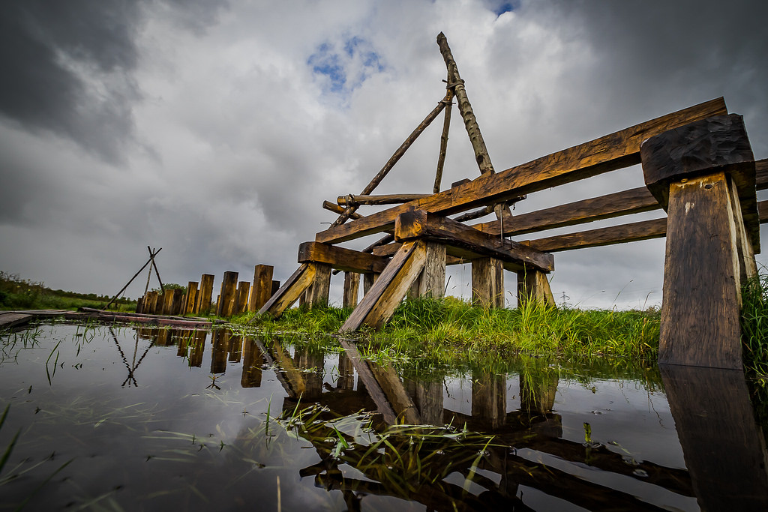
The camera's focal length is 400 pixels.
**Tell me the width of the thick timber pillar at (705,236) in the real world. (in meters)**
0.47 m

**Measure longest side of the thick timber pillar at (705,236). (in meters)**
1.29 m

**Estimate how far from the lens the thick timber pillar at (705,236) is. (in meters)**
2.07 m

